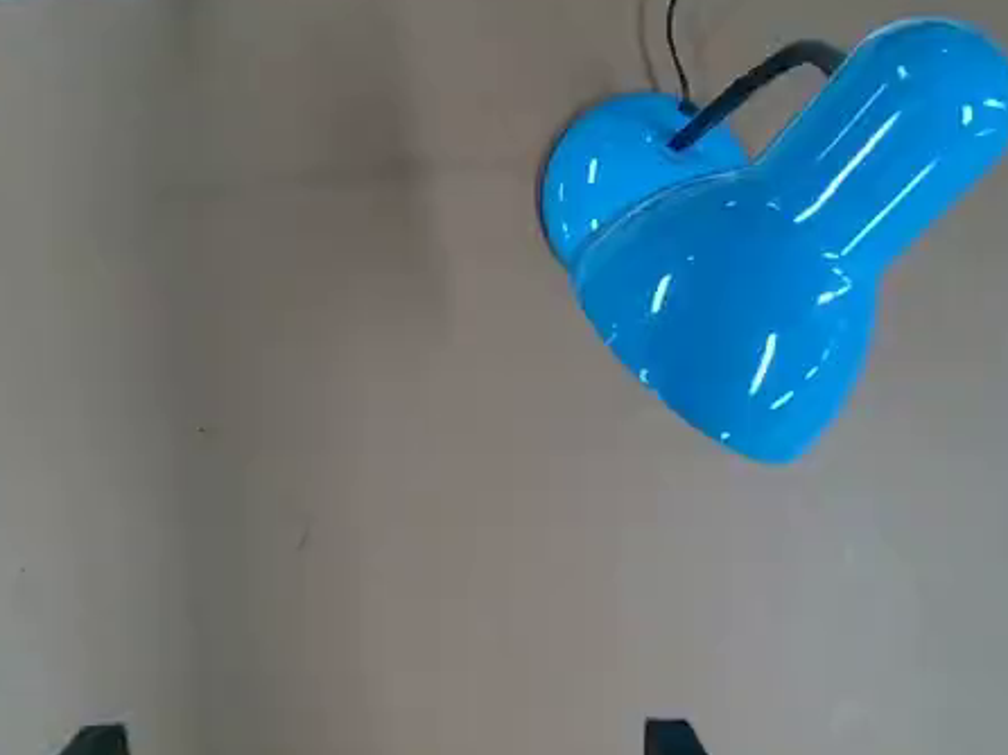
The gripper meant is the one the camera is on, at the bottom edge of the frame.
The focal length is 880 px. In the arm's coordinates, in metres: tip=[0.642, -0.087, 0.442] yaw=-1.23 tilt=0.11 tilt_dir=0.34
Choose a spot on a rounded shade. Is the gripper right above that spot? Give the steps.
Rounded shade: at (778, 261)
Going straight down, the gripper lands at: (433, 501)
Gap right in the image ~ 0.108 m
Gap up in the image ~ 0.102 m
Image right, in the arm's axes = (cos(yaw), sin(yaw)) = (cos(-1.23), sin(-1.23)) = (0.334, -0.942)
Image up, in the arm's axes = (-sin(yaw), cos(yaw)) = (0.942, 0.334)
Move = gap right * image right + gap up * image up = 0.108 * (0.334, -0.942) + 0.102 * (0.942, 0.334) = (0.132, -0.068) m
Goal = tip + move = (0.642, -0.087) + (0.132, -0.068) = (0.774, -0.155) m
Length of the move = sqrt(0.132**2 + (-0.068)**2) = 0.148 m
Lined up (within 0.02 m)? 0.148 >= 0.02, so no
